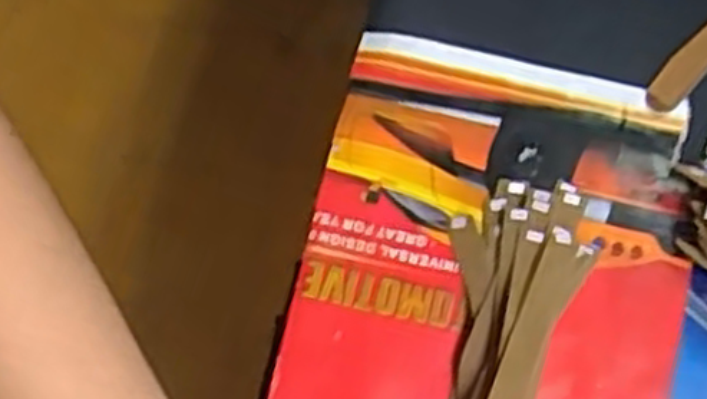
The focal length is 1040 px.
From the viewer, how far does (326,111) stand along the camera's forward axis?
1.379m

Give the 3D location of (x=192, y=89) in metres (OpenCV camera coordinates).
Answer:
(-0.217, -0.148, 1.429)

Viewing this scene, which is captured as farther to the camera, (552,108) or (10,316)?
(552,108)

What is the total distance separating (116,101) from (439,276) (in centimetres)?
99.4

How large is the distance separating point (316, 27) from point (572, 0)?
2.605 feet

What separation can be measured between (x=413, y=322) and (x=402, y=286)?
0.065ft

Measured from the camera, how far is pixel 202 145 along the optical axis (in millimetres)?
1434

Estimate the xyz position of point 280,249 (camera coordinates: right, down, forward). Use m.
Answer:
(-0.099, 0.068, 1.425)

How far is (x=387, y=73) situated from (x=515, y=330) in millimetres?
169

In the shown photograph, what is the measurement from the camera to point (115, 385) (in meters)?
0.355

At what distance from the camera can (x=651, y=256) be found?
1.815 ft

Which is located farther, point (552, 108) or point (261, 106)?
point (261, 106)

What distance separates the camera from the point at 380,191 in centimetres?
56.2

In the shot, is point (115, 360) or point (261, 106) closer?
point (115, 360)

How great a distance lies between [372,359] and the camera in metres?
0.540

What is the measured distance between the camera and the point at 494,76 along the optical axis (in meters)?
0.586

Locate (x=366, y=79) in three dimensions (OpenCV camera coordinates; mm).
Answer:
(7, -66, 584)

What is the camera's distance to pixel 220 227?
57.02 inches

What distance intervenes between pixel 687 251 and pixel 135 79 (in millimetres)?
1037

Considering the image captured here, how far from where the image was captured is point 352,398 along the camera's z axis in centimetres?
53.6

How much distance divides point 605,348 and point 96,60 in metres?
1.067

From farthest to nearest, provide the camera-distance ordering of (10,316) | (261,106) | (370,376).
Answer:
(261,106), (370,376), (10,316)

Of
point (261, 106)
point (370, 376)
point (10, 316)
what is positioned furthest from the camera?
point (261, 106)
